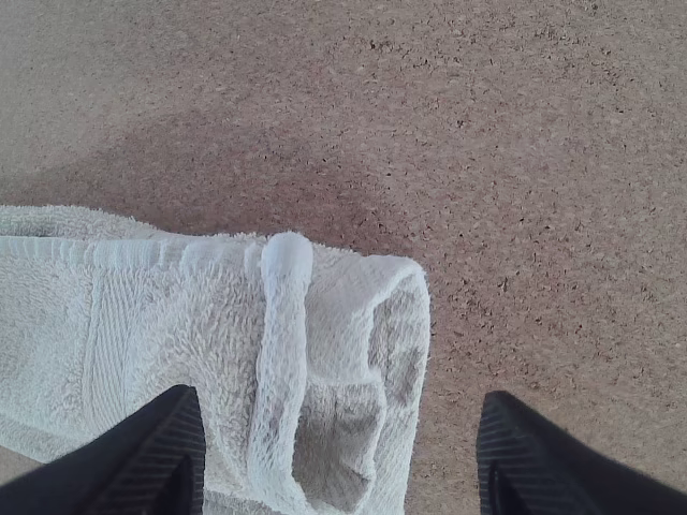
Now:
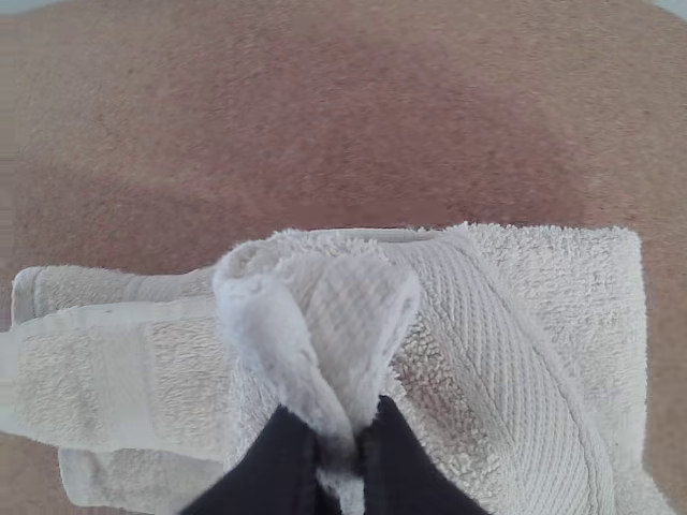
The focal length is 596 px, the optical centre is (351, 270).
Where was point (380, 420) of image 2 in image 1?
on the gripper
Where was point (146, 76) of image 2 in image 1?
out of view
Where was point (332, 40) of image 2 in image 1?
out of view
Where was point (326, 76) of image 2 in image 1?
out of view
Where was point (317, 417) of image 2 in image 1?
moved
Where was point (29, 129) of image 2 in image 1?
out of view
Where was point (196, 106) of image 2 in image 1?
out of view
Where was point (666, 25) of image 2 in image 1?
out of view
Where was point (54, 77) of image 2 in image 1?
out of view
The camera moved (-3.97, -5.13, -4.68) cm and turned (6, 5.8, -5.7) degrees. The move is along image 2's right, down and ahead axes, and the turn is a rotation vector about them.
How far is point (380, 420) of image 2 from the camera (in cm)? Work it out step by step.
Same point in image 1: it moves with the camera, so can't triangulate
Depth ~ 8.0 cm
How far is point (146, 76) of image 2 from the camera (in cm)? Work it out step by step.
Same point in image 1: out of view, so can't triangulate
Depth ~ 25.4 cm
